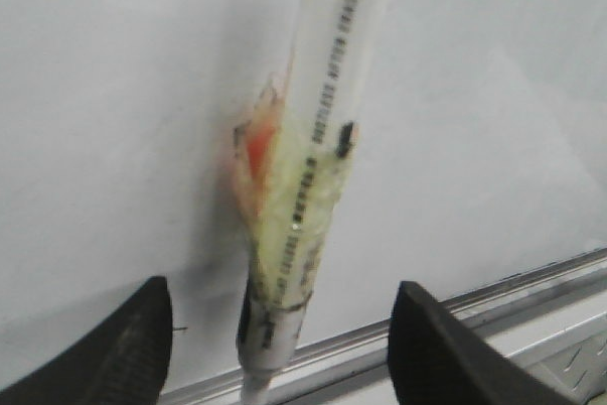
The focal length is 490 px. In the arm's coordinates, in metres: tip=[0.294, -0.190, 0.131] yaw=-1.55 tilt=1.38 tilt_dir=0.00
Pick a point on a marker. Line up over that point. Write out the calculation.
Marker: pixel (295, 146)
Where the gripper would land: (267, 386)
Gap right in the image ≈ -0.006 m, after correcting for the viewing angle (in raw pixels, the point is right of the landing spot)
Gap up in the image ≈ -0.013 m, after correcting for the viewing angle (in raw pixels, the point is above the landing spot)
Image right, in the arm's axes = (cos(yaw), sin(yaw)) = (cos(-1.55), sin(-1.55)) = (0.021, -1.000)
Image up, in the arm's axes = (-sin(yaw), cos(yaw)) = (1.000, 0.021)
Move = gap right × image right + gap up × image up = -0.006 × (0.021, -1.000) + (-0.013) × (1.000, 0.021) = (-0.013, 0.006) m
Goal = tip + move = (0.294, -0.190) + (-0.013, 0.006) = (0.281, -0.184) m
Length of the move = √((-0.013)² + 0.006²) = 0.014 m
Lined up to begin with (within 0.02 m)? 0.014 < 0.02, so yes
